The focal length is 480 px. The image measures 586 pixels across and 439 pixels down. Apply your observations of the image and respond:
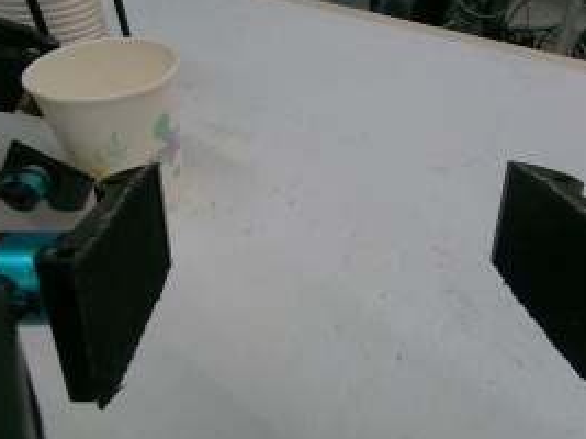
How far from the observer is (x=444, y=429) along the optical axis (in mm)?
179

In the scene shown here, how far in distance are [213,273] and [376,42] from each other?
305 mm

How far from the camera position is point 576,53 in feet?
3.318

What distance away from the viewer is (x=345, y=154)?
1.021 feet

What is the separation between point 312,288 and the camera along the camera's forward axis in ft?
0.754

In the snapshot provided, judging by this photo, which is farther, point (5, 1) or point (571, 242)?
point (5, 1)

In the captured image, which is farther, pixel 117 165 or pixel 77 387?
pixel 117 165

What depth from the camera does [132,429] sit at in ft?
0.593

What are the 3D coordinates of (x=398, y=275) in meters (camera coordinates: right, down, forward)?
(0.052, 0.028, 0.235)

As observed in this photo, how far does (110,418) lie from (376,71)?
0.327 metres

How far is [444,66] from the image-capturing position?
0.405 metres

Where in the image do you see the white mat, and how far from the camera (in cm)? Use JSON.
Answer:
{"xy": [356, 176], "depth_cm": 29.4}

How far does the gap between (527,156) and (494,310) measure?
5.31 inches

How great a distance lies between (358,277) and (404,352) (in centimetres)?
4.4

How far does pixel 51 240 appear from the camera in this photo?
8.2cm

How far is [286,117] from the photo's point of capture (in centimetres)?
34.7

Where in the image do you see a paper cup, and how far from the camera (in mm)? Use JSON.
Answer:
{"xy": [113, 110], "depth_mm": 211}

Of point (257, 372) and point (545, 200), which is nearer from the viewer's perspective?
point (545, 200)

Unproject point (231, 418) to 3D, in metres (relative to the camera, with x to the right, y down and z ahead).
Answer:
(-0.024, 0.077, 0.183)
